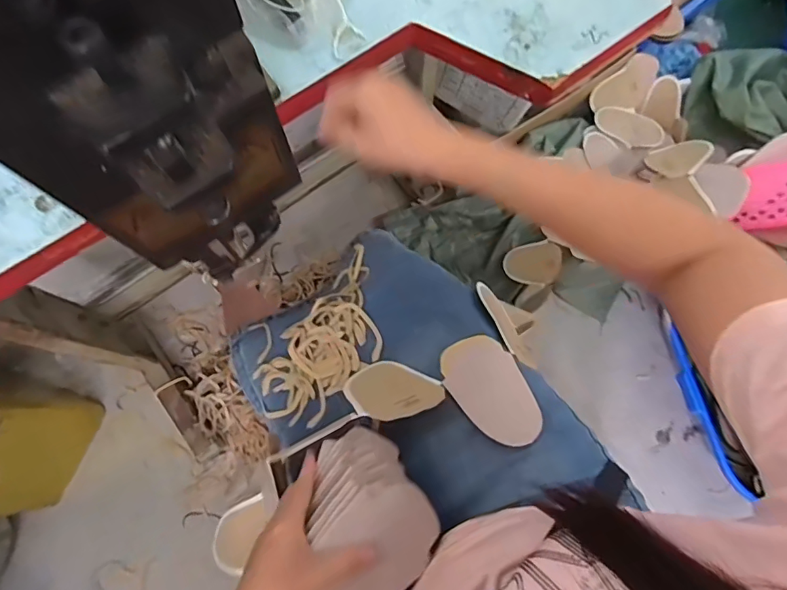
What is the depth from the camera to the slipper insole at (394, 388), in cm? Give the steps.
Edges: (357, 413), (440, 381)
Physical span across the view ≈ 9.8 cm
Span in pixels = √((440 − 357)² + (413 − 381)²) = 89 px
Focal length ≈ 480 px
Distance from the camera = focal length × physical span ÷ span in pixels = 480 × 9.8 ÷ 89 = 52.9 cm
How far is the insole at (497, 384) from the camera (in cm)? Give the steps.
Edges: (455, 342), (533, 442)
Physical span across the view ≈ 14.1 cm
Span in pixels = √((533 − 455)² + (442 − 342)²) = 127 px
Distance from the camera = focal length × physical span ÷ span in pixels = 480 × 14.1 ÷ 127 = 53.3 cm
